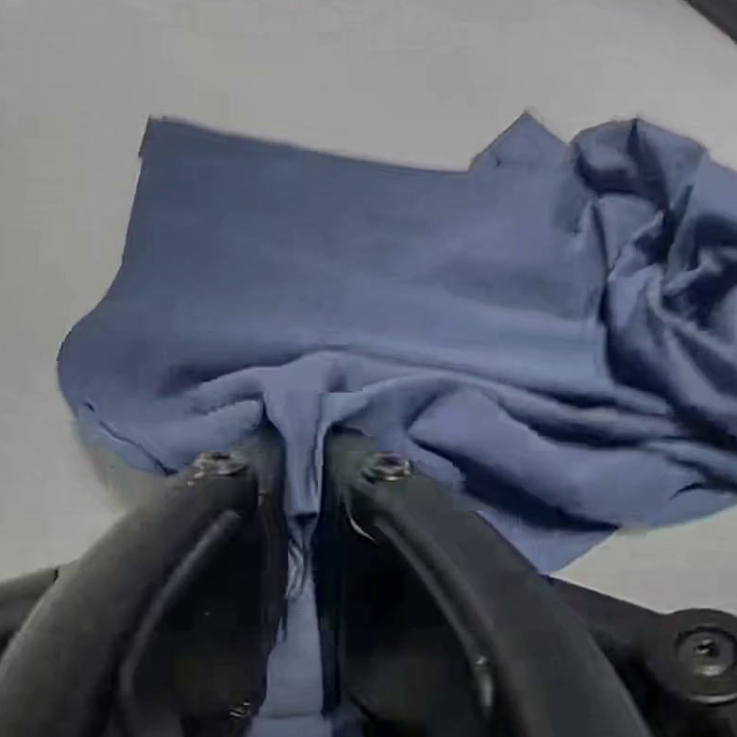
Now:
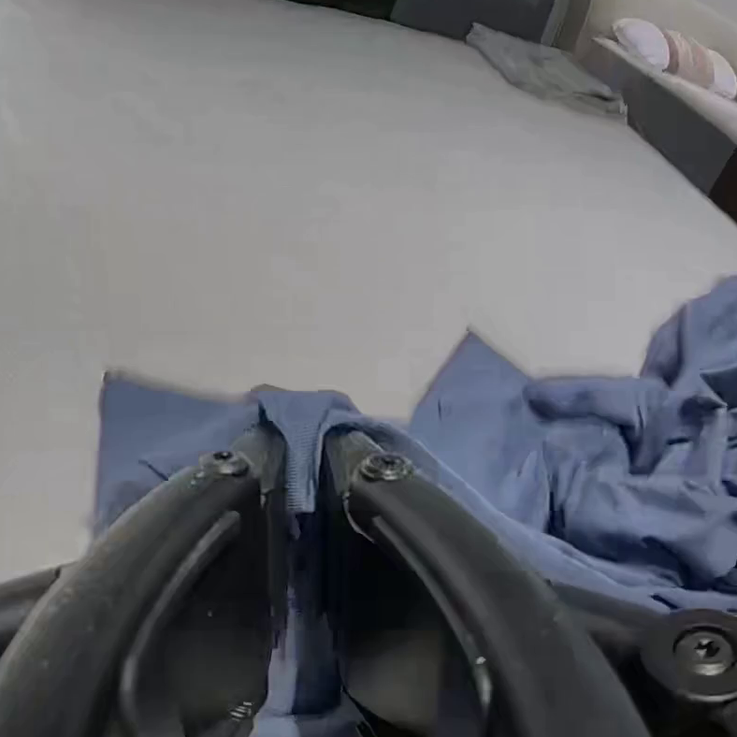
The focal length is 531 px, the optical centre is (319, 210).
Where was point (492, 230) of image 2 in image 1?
[544, 49]
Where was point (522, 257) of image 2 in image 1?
[575, 74]
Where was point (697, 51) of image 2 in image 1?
out of view
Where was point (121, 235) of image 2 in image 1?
[170, 34]
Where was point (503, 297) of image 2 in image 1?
[558, 100]
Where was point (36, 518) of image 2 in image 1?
[70, 260]
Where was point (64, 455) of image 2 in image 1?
[105, 203]
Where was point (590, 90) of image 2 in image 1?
out of view
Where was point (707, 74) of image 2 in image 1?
out of view
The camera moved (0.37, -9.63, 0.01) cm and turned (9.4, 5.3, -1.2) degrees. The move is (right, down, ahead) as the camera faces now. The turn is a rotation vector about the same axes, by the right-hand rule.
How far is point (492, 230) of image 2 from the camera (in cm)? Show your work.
Same point in image 1: (544, 49)
Lens distortion: too large to triangulate
Depth by eye ≈ 53.7 cm
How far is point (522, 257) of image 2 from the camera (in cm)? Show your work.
Same point in image 1: (575, 74)
Lens distortion: too large to triangulate
Depth by eye ≈ 51.1 cm
